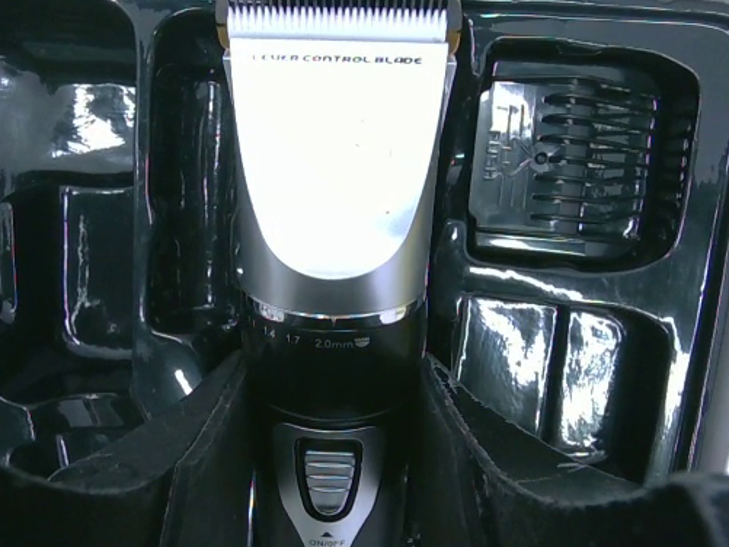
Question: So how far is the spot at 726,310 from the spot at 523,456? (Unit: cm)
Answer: Somewhere around 9 centimetres.

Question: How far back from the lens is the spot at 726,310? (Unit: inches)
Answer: Roughly 5 inches.

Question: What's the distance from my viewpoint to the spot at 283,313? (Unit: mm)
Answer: I'd estimate 115 millimetres.

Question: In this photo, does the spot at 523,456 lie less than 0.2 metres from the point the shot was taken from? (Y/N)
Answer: Y

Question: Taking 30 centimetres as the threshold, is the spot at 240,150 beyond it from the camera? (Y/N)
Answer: N

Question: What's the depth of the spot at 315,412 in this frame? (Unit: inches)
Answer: It's roughly 5 inches from the lens.

